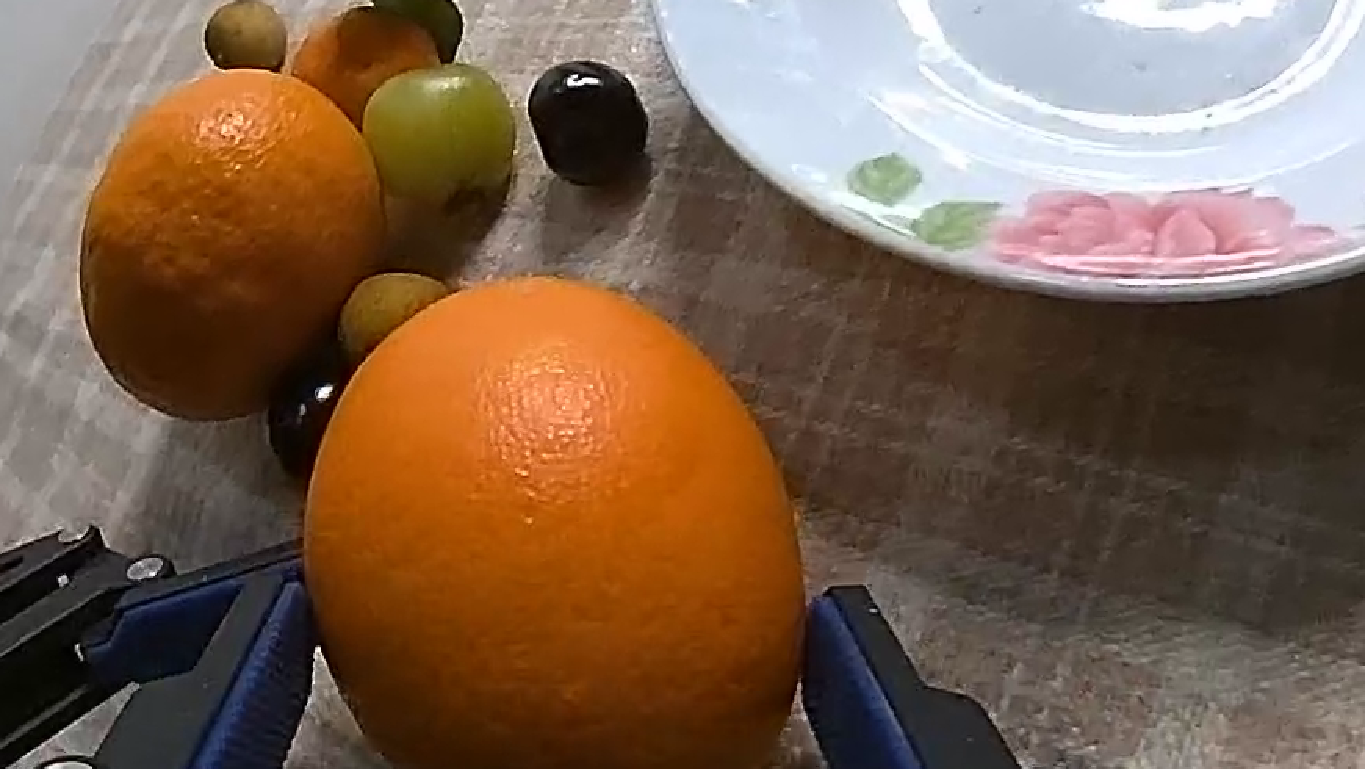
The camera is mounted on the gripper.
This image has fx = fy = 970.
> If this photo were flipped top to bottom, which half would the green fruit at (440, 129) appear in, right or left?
left
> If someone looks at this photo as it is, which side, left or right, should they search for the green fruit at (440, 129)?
left
